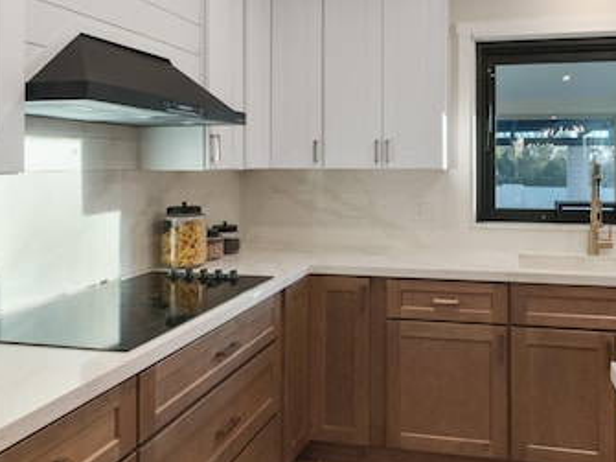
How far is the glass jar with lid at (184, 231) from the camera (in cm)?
259.8
